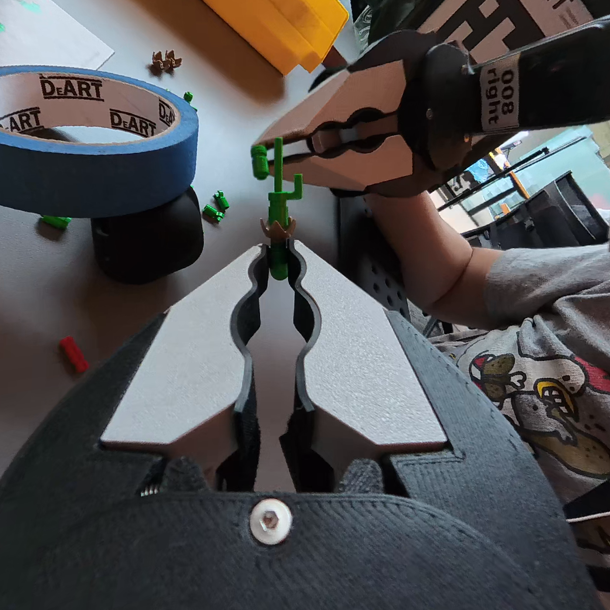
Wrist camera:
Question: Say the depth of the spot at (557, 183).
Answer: Maybe 163.2 cm.

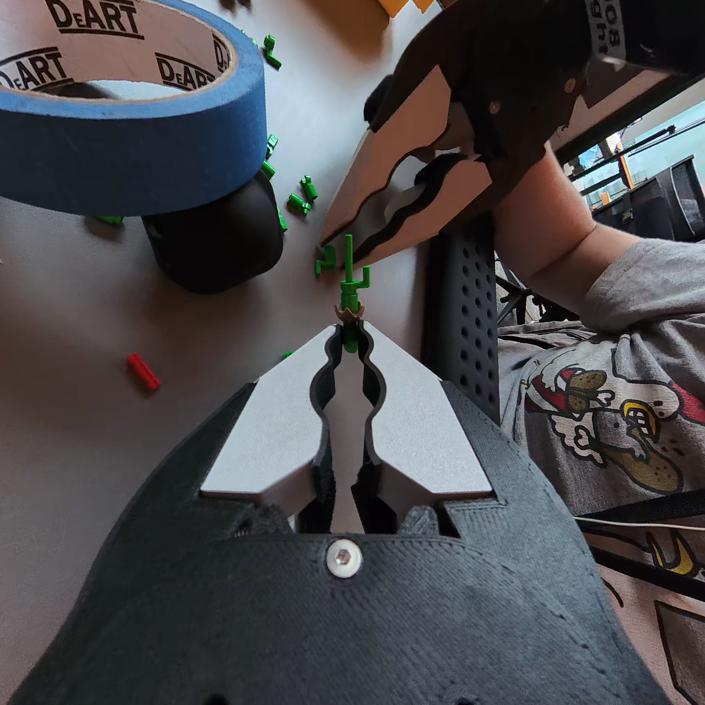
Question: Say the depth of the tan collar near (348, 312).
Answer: Maybe 13.5 cm.

